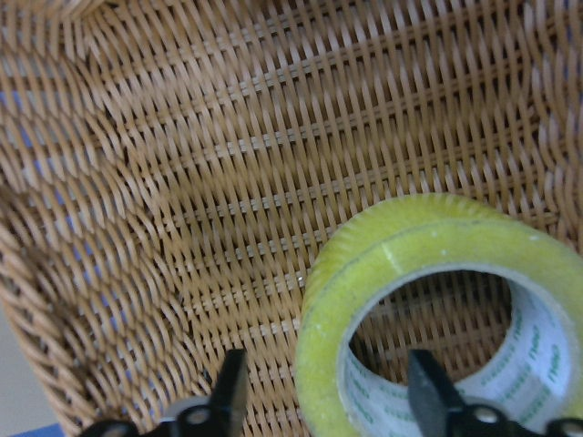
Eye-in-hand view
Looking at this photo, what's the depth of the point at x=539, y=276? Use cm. That's 14.4 cm.
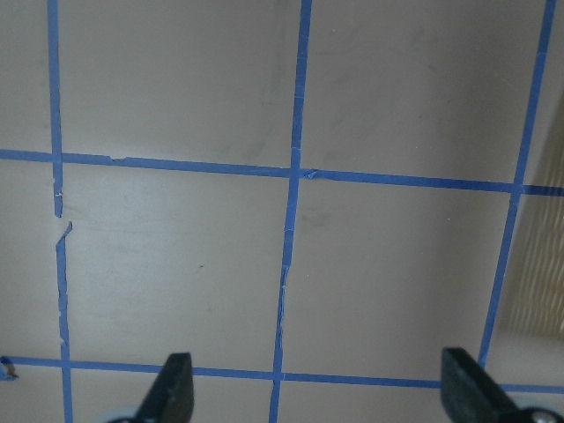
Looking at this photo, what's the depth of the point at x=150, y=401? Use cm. That's 11.2 cm.
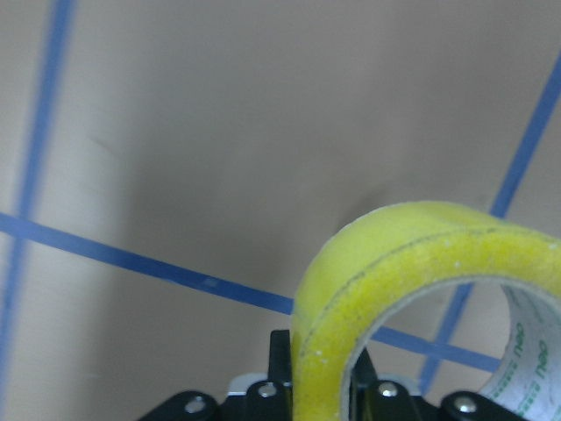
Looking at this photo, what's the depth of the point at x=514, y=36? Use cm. That's 23.0 cm.
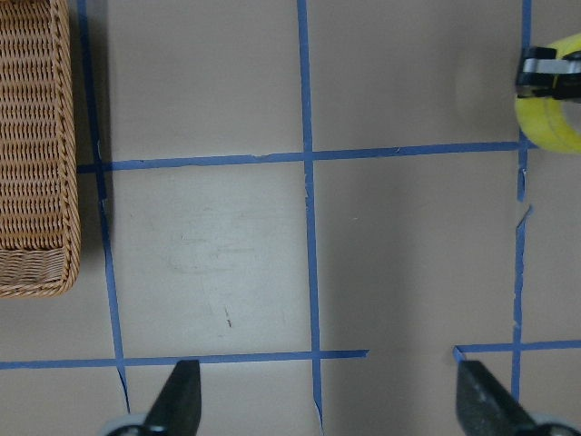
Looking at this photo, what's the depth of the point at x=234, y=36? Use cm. That's 45.8 cm.
